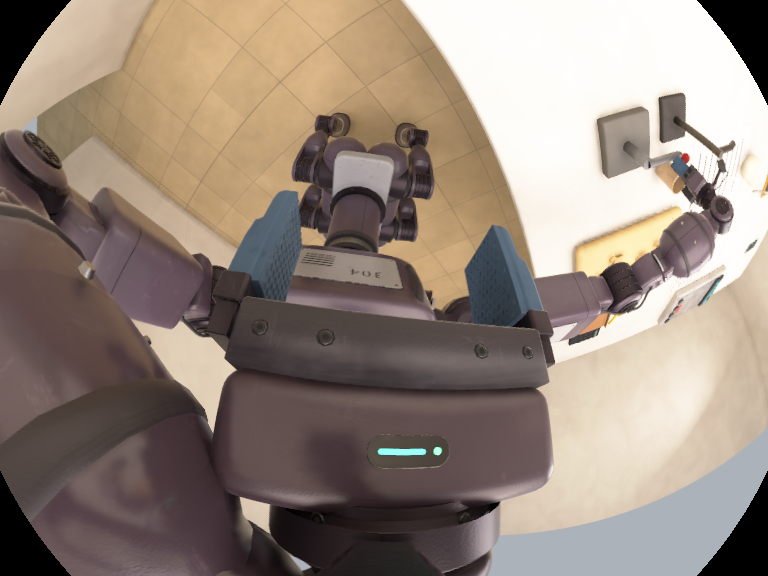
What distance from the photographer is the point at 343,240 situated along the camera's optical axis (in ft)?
2.21

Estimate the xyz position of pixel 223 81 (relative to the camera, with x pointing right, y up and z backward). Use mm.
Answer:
(-828, 1066, -828)

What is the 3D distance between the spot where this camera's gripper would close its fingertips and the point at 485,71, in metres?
0.51

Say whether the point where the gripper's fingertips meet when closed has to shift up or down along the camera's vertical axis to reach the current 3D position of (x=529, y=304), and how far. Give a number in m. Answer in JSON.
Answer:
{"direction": "down", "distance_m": 0.034}

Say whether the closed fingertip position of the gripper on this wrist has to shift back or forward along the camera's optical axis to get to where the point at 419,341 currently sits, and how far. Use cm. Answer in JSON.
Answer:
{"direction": "back", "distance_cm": 6.1}

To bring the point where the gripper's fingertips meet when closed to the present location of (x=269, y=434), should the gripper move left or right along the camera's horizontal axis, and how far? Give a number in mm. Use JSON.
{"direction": "left", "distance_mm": 29}

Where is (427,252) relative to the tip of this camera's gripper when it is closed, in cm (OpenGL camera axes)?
(31.9, 23.6, -174.7)

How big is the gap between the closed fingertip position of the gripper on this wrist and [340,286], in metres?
0.26

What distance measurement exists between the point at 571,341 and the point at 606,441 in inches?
73.67

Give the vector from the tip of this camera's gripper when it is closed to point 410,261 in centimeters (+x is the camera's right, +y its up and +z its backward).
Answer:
(20.0, 17.7, -183.5)

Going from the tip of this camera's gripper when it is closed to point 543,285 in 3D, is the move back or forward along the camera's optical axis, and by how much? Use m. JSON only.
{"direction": "forward", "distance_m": 0.285}

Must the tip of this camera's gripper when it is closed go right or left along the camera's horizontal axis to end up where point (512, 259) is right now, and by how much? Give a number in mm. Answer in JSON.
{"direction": "right", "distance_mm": 53}

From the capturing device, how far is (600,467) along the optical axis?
1594mm

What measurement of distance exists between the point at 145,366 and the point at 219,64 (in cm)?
155.0

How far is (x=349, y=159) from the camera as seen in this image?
2.312ft

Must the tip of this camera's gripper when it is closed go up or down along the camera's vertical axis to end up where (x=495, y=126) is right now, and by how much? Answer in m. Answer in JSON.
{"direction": "up", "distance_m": 0.336}

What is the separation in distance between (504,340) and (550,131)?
2.119 ft

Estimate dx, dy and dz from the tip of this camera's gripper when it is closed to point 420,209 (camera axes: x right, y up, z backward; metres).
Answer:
(0.226, 0.469, -1.431)

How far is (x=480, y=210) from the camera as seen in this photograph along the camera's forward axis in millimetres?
1530

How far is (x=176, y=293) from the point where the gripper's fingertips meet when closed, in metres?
0.29
